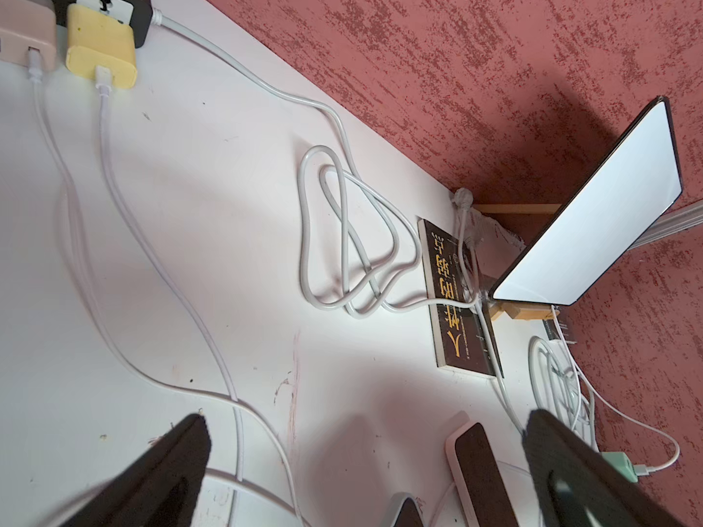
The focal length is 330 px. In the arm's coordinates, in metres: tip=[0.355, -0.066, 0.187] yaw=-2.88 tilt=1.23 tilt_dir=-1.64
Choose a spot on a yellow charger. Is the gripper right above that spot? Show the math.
Yellow charger: at (99, 38)
Going straight down, the gripper lands at: (174, 461)
Offset right in the image ≈ -0.143 m
Offset up in the image ≈ 0.246 m
Image right, in the arm's axes = (cos(yaw), sin(yaw)) = (cos(-2.88), sin(-2.88)) = (-0.966, -0.259)
Image up, in the arm's axes = (-sin(yaw), cos(yaw)) = (0.259, -0.966)
Move = offset right × image right + offset up × image up = -0.143 × (-0.966, -0.259) + 0.246 × (0.259, -0.966) = (0.202, -0.201) m
New position = tip + move = (0.355, -0.066) + (0.202, -0.201) = (0.557, -0.267) m
Length of the move = √(0.202² + (-0.201)²) = 0.285 m
Lined up (within 0.02 m)? 0.285 ≥ 0.02, so no
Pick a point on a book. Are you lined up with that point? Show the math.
Book: at (459, 339)
Going straight down, the gripper lands at: (174, 461)
Offset right in the image ≈ 0.311 m
Offset up in the image ≈ 0.144 m
Image right, in the arm's axes = (cos(yaw), sin(yaw)) = (cos(-2.88), sin(-2.88)) = (-0.966, -0.259)
Image up, in the arm's axes = (-sin(yaw), cos(yaw)) = (0.259, -0.966)
Move = offset right × image right + offset up × image up = 0.311 × (-0.966, -0.259) + 0.144 × (0.259, -0.966) = (-0.263, -0.220) m
New position = tip + move = (0.355, -0.066) + (-0.263, -0.220) = (0.092, -0.286) m
Length of the move = √((-0.263)² + (-0.220)²) = 0.343 m
Lined up (within 0.02 m)? 0.343 ≥ 0.02, so no
